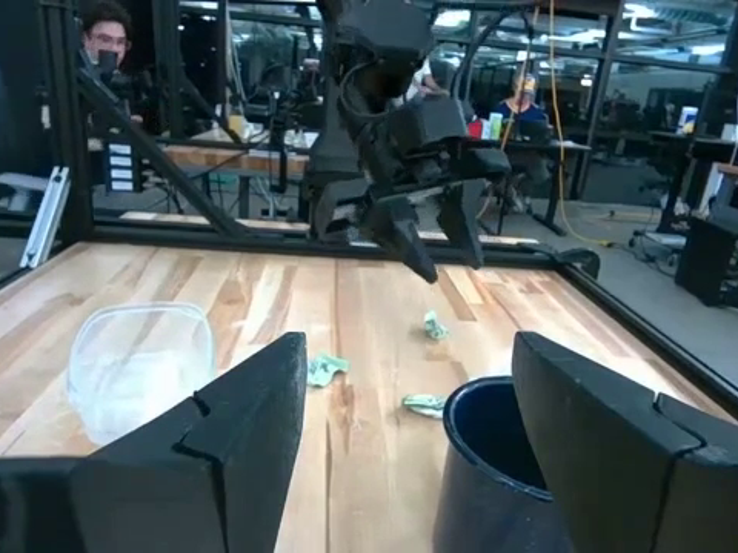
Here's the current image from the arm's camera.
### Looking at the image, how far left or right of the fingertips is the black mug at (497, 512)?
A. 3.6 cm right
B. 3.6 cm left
A.

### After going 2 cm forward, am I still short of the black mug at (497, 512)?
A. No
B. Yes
B.

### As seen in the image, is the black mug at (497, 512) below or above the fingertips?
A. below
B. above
A.

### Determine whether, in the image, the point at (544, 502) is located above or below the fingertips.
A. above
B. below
B.

